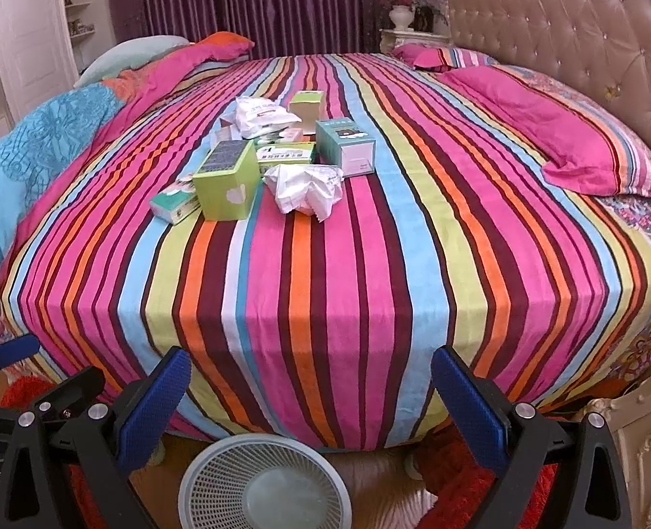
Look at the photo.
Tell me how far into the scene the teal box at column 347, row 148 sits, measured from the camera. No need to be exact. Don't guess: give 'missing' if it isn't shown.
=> 31 cm
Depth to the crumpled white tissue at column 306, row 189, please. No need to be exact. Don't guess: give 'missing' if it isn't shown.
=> 25 cm
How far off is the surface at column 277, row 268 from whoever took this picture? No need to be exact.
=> 25 cm
